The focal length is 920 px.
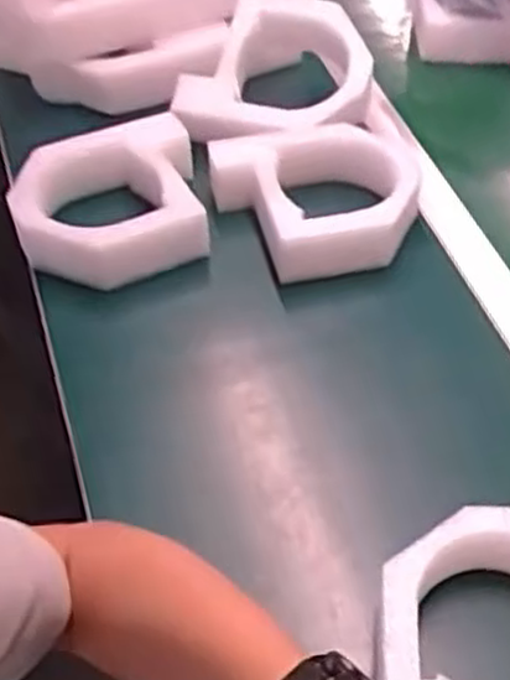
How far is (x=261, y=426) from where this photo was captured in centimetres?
66.2

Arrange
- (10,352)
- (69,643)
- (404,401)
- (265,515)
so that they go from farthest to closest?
(10,352) > (404,401) > (265,515) > (69,643)

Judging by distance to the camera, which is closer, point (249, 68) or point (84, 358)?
point (84, 358)

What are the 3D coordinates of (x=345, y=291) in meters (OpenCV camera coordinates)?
(0.074, -0.039, 0.744)

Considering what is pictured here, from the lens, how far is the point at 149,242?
0.76 m

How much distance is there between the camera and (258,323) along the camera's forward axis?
722 millimetres

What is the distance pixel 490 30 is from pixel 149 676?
0.79m

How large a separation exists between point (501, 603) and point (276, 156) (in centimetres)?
43.2

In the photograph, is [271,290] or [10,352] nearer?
[271,290]

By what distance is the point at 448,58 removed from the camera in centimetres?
101.5

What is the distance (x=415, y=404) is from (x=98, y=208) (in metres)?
0.34

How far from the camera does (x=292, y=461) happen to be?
0.66 meters

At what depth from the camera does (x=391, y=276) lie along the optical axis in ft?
2.43

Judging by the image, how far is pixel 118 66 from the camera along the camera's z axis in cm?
88.3

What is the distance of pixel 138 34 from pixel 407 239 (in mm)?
320

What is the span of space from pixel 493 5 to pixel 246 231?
0.38 metres

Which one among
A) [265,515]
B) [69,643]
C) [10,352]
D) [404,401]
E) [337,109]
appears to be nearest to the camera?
[69,643]

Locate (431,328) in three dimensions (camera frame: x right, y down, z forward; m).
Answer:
(0.137, -0.009, 0.708)

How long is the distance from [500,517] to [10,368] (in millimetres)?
859

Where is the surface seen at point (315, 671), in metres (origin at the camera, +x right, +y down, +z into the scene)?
(0.021, 0.114, 0.310)

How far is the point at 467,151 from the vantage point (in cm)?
108.0

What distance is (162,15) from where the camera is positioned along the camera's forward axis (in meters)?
0.88

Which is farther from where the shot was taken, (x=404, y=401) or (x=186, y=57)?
(x=186, y=57)
